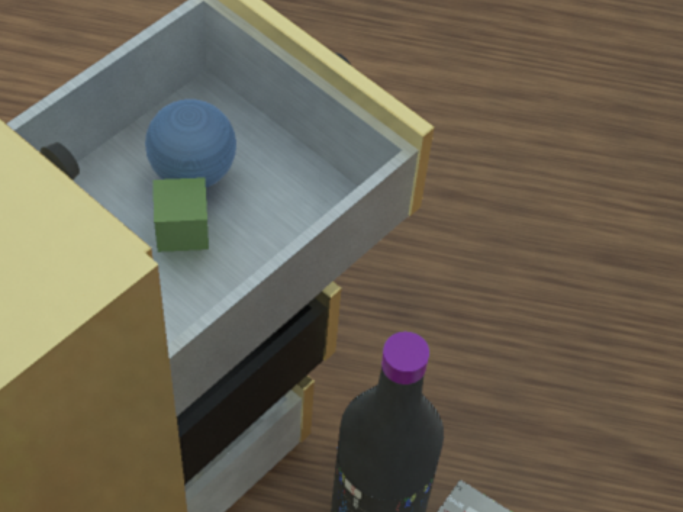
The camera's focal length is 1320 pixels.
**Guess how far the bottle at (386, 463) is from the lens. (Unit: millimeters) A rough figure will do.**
923 millimetres

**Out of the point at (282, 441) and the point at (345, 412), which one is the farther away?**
the point at (282, 441)

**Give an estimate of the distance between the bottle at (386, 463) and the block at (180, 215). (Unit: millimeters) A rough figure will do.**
228 millimetres

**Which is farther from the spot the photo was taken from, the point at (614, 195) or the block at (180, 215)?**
the point at (614, 195)

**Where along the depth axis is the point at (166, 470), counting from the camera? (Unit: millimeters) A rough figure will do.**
880 millimetres

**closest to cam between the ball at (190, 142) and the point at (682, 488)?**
the ball at (190, 142)

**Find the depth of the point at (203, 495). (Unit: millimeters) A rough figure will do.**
1032 millimetres

